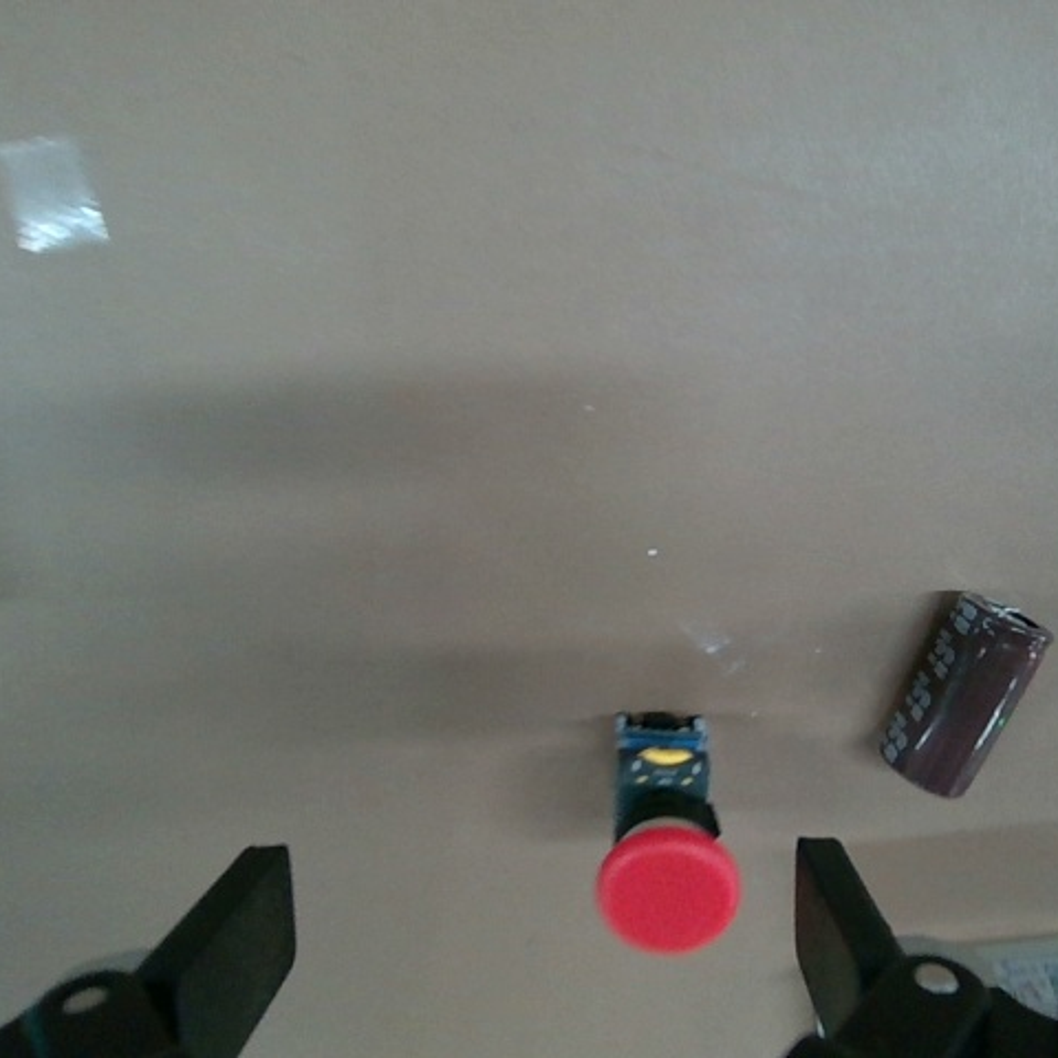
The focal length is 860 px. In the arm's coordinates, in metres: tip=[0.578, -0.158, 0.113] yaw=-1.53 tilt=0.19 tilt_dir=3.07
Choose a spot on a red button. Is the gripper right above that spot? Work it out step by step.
Red button: pixel (666, 887)
Going straight down, the gripper lands at: (578, 623)
Error right in the picture: about 0.025 m
Error up in the picture: about -0.046 m
Picture right, in the arm's axes = (cos(yaw), sin(yaw)) = (cos(-1.53), sin(-1.53)) = (0.041, -0.999)
Picture up, in the arm's axes = (-sin(yaw), cos(yaw)) = (0.999, 0.041)
Move = error right * picture right + error up * picture up = 0.025 * (0.041, -0.999) + (-0.046) * (0.999, 0.041) = (-0.045, -0.027) m
Goal = tip + move = (0.578, -0.158) + (-0.045, -0.027) = (0.533, -0.185) m
Length of the move = sqrt((-0.045)^2 + (-0.027)^2) = 0.052 m
Lined up (within 0.02 m)? 0.052 >= 0.02, so no
